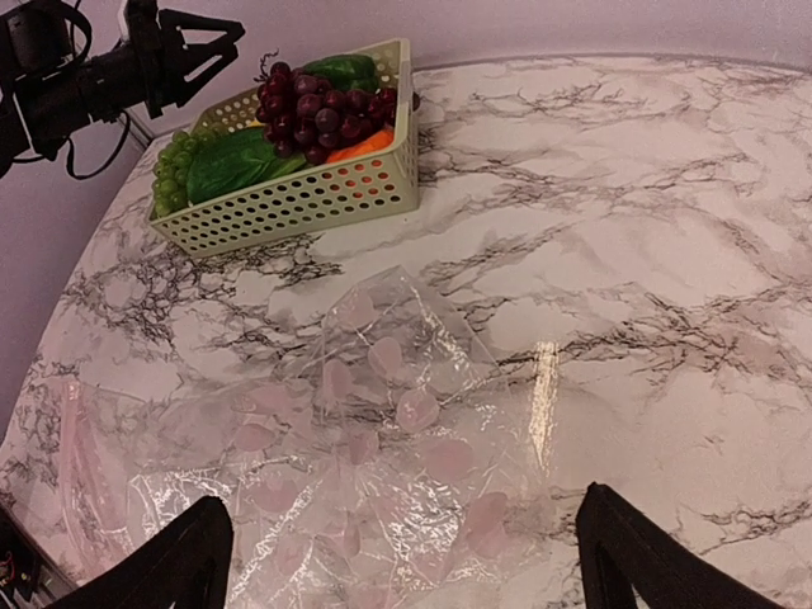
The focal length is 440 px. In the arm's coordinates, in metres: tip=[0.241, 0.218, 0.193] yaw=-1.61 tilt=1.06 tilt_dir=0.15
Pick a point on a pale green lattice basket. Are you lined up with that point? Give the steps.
Pale green lattice basket: pixel (368, 187)
Where the gripper would land if lowered vertically: (494, 533)
Offset right in the picture ≈ -0.074 m
Offset up in the picture ≈ 0.273 m
Picture right, in the arm's axes = (cos(yaw), sin(yaw)) = (cos(-1.61), sin(-1.61)) = (-0.039, -0.999)
Picture up, in the arm's axes = (-sin(yaw), cos(yaw)) = (0.999, -0.039)
Move = offset right × picture right + offset up × picture up = -0.074 × (-0.039, -0.999) + 0.273 × (0.999, -0.039) = (0.276, 0.063) m
Target = tip + move = (0.241, 0.218) + (0.276, 0.063) = (0.517, 0.281) m
Length of the move = √(0.276² + 0.063²) = 0.283 m
Lined up (within 0.02 m)? 0.283 ≥ 0.02, so no
